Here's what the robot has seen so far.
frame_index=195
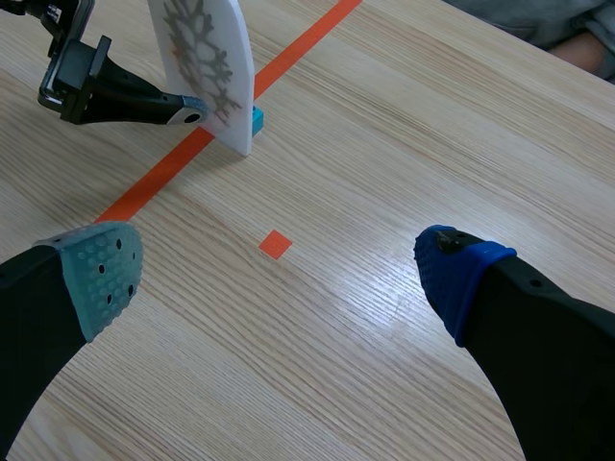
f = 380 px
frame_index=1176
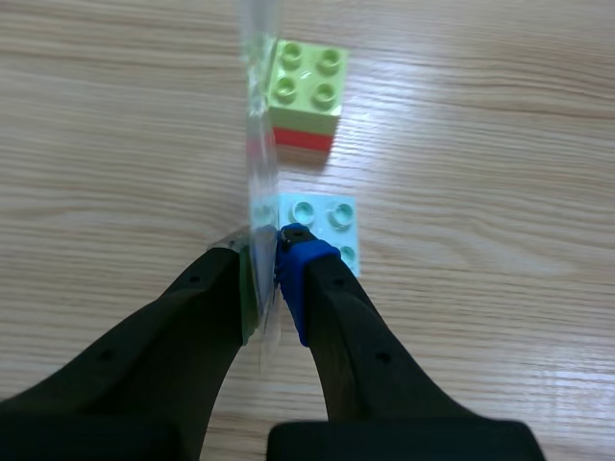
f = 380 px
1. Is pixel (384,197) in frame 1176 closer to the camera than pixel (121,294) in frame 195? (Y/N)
N
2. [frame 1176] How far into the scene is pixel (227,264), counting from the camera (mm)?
102 millimeters
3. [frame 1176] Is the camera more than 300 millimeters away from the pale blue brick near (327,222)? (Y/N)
N
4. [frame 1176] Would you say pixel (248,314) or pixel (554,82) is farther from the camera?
Pixel (554,82)
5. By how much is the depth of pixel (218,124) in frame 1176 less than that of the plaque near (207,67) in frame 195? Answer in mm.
82 millimeters
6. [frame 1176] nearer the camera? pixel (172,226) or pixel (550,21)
Pixel (172,226)
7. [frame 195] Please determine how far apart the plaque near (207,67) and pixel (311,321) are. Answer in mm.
205 millimeters
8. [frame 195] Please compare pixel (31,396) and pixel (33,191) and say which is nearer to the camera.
Pixel (31,396)
